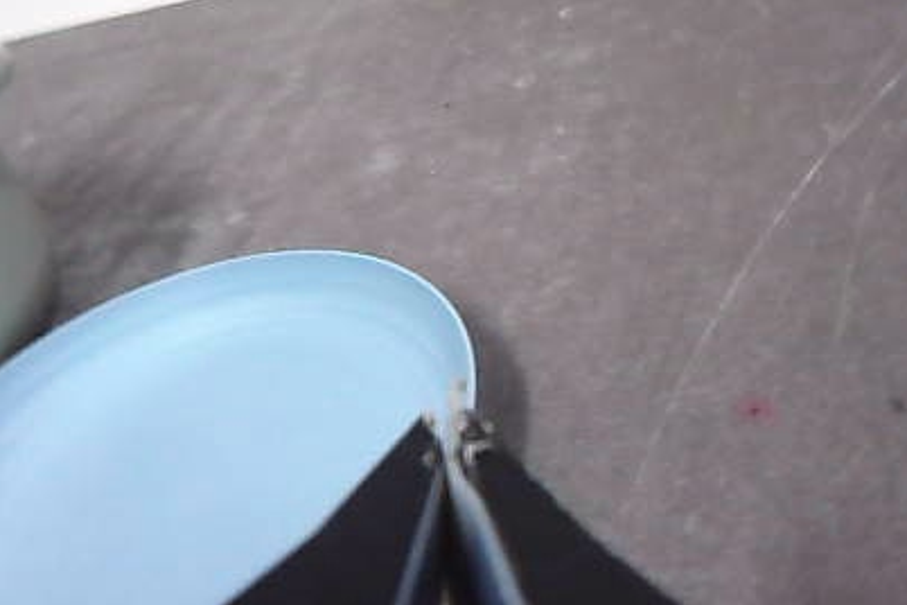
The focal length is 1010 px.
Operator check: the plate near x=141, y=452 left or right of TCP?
Left.

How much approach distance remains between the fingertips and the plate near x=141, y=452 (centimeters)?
17.7 centimeters.

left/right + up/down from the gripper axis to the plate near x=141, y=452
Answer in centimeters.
Left by 10.2 centimeters, down by 11.6 centimeters.

